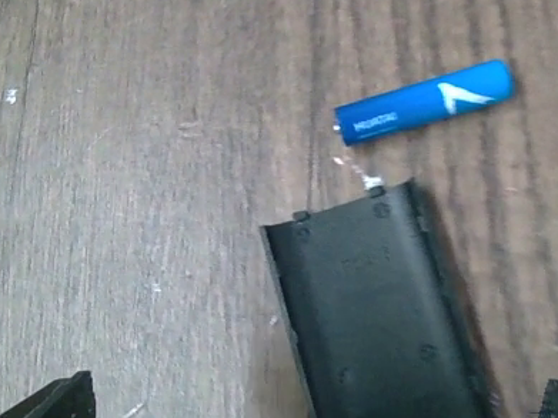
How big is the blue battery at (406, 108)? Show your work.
True size ~ 4.3 cm
Endpoints: (337, 129), (511, 77)
Size in pixels = sqrt((511 - 337)**2 + (129 - 77)**2) = 182 px
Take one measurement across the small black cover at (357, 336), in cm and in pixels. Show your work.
True size ~ 4.0 cm
Endpoints: (295, 355), (458, 307)
Size in pixels = sqrt((458 - 295)**2 + (355 - 307)**2) = 170 px
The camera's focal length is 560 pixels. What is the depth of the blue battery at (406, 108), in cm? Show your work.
Depth = focal length * true size / size in pixels = 560 * 4.3 / 182 = 13.2 cm
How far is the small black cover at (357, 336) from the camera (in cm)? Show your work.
Depth = focal length * true size / size in pixels = 560 * 4.0 / 170 = 13.2 cm
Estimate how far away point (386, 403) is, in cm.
13.1
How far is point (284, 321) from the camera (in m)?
0.134
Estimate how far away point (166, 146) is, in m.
0.152
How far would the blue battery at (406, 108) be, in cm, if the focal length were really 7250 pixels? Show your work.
Depth = focal length * true size / size in pixels = 7250 * 4.3 / 182 = 171.3 cm
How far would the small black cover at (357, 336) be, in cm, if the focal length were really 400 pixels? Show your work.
Depth = focal length * true size / size in pixels = 400 * 4.0 / 170 = 9.4 cm
